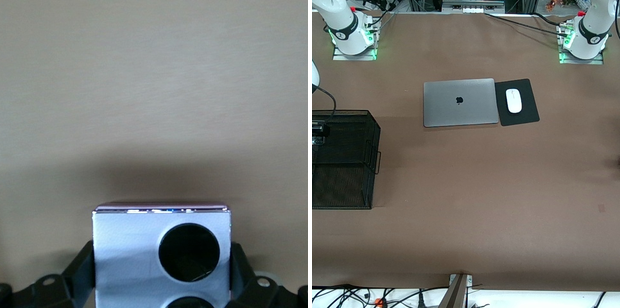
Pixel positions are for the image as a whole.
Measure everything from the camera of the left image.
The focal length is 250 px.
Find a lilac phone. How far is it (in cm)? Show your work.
Position in the image: (161, 253)
Edges: (94, 255), (229, 255)
Size in pixels = 229 - 94 = 135 px
Real size: about 7.1 cm
Depth = focal length * real size / size in pixels = 250 * 7.1 / 135 = 13.1 cm
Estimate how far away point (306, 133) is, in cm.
14.5
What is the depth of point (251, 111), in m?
0.14
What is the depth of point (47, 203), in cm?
14.5
